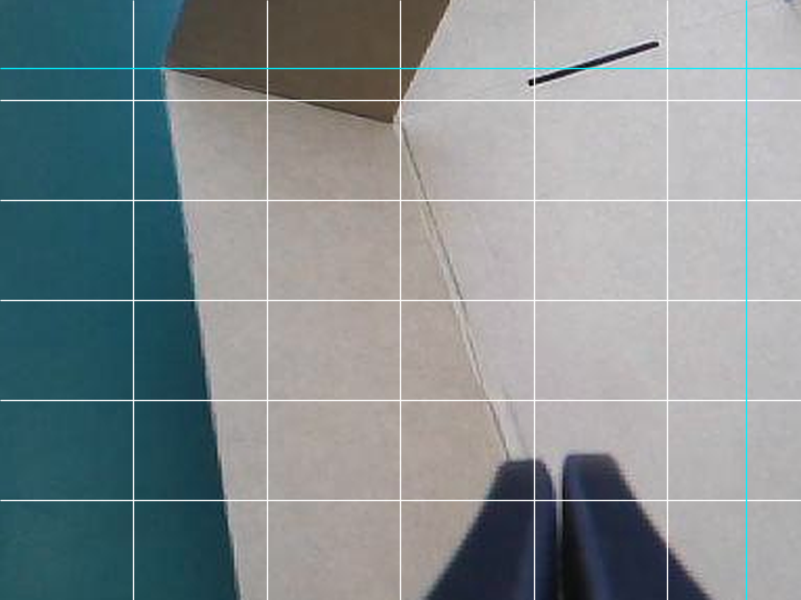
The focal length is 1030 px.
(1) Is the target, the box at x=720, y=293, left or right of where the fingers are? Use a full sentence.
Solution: Relative to my fingers, the box at x=720, y=293 is on my right.
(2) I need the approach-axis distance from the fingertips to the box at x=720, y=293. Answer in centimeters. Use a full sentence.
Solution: Only counting the approach direction, the box at x=720, y=293 is forward of the fingertip plane by 25.1 centimeters.
